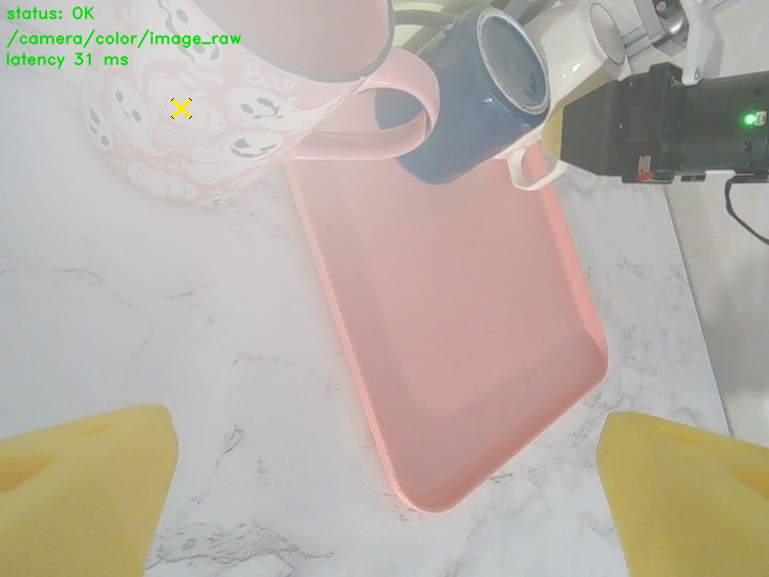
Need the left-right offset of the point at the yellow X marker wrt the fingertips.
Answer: 7.0 cm left
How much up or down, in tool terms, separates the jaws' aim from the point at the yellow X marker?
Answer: 4.7 cm up
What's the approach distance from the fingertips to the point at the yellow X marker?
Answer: approximately 9.6 cm
